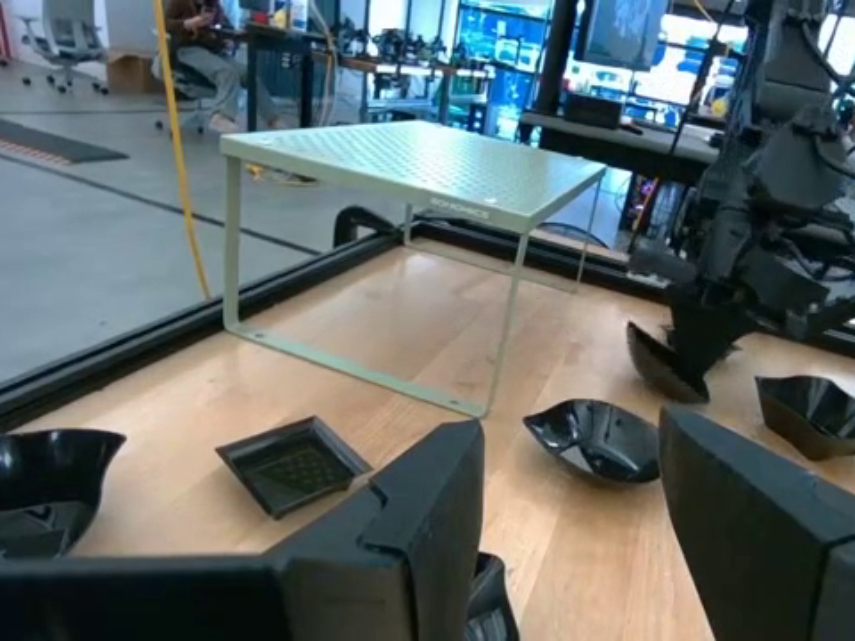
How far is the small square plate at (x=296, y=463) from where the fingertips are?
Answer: 26.1 centimetres
